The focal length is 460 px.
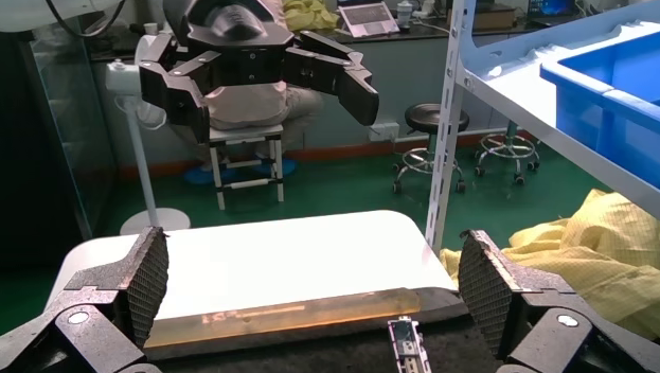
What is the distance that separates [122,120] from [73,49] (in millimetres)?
542

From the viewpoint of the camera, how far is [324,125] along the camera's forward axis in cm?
282.0

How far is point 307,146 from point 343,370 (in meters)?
2.41

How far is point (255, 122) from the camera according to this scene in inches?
86.29

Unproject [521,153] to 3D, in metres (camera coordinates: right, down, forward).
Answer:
(1.122, -0.191, 2.848)

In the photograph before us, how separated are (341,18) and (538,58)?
7.486ft

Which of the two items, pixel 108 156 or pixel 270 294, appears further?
pixel 108 156

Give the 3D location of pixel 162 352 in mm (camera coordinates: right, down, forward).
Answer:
(-194, 192, 508)

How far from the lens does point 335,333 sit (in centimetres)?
54.4

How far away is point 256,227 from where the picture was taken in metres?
0.78

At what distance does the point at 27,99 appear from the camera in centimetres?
151.0

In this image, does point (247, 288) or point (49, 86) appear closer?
point (247, 288)

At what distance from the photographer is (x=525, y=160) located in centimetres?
284.1

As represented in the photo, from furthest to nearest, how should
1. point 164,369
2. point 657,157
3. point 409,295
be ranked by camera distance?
point 409,295 > point 164,369 > point 657,157

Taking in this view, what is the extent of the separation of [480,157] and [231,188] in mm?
1483

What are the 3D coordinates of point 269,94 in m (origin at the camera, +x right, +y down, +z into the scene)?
(-0.281, -0.417, 2.130)

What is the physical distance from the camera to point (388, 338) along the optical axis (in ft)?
1.80

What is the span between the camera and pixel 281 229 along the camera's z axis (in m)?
0.78

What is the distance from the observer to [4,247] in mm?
1740

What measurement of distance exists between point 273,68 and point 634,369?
11.54 inches

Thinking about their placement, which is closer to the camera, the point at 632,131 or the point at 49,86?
the point at 632,131

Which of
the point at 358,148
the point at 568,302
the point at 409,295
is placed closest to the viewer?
the point at 568,302

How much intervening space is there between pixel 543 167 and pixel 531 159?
0.13 m
